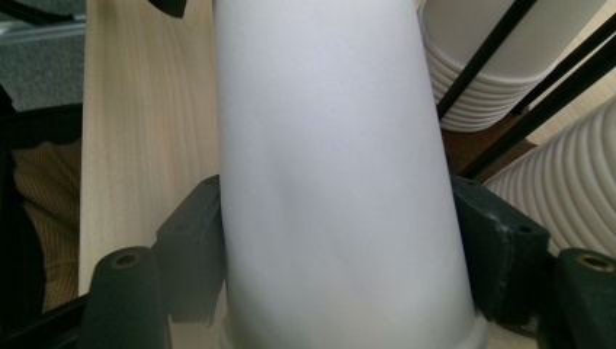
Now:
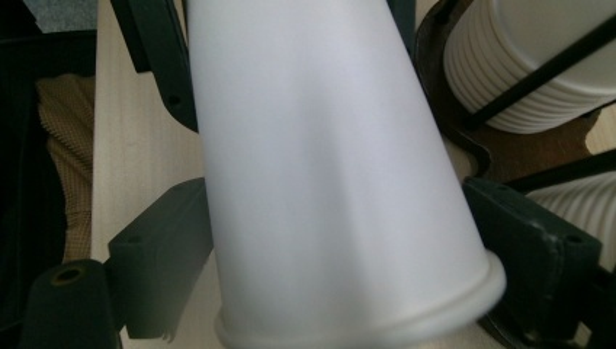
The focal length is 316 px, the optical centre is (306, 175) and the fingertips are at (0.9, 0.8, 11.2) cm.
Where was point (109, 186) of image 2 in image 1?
[97, 222]
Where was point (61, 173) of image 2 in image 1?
[39, 231]
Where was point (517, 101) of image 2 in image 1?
[457, 99]
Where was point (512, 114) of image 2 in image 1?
[456, 113]
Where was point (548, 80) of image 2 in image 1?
[475, 75]
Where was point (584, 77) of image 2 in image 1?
[503, 68]
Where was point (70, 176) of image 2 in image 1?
[49, 233]
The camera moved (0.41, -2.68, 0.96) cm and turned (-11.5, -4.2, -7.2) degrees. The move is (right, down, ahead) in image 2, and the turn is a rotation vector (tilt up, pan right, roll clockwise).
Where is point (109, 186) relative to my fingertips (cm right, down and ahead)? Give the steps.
Same point in image 1: (97, 222)
Lens distortion: small
Without the rotation = (97, 222) rotated by (11.5, 4.2, 7.2) degrees = (129, 134)
Disparity in y = 134 - 186 = -52 px
Pixels from centre = 134 - 175 = -41 px
Depth = (focal length * move down - pixels from centre * move ahead) / disparity = (316 * (-2.68) - (-41) * 0.96) / (-52) = (-846.88 - (-39.36)) / (-52) = -807.52 / (-52) = 15.5 cm
Right of the camera = (x - centre x) * depth / focal length = (109 - 306) * 15.5 / 316 = -9.7 cm
Down from the camera = (y - centre y) * depth / focal length = (186 - 175) * 15.5 / 316 = 0.5 cm
From the fingertips = (right, down, depth) - fingertips = (-9.7, 0.5, 15.5) - (0.9, 0.8, 11.2) = (-10.6, -0.3, 4.3) cm
Would closing now pinch that exact spot? no
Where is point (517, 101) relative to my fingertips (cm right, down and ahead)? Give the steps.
Same point in image 1: (457, 99)
Lens distortion: small
Without the rotation = (457, 99) rotated by (11.5, 4.2, 7.2) degrees = (512, 47)
Disparity in y = 47 - 101 = -54 px
Pixels from centre = 47 - 175 = -128 px
Depth = (focal length * move down - pixels from centre * move ahead) / disparity = (316 * (-2.68) - (-128) * 0.96) / (-54) = (-846.88 - (-122.88)) / (-54) = -724 / (-54) = 13.4 cm
Right of the camera = (x - centre x) * depth / focal length = (517 - 306) * 13.4 / 316 = 8.9 cm
Down from the camera = (y - centre y) * depth / focal length = (101 - 175) * 13.4 / 316 = -3.1 cm
From the fingertips = (right, down, depth) - fingertips = (8.9, -3.1, 13.4) - (0.9, 0.8, 11.2) = (8.0, -3.9, 2.2) cm
Would closing now pinch that exact spot? no
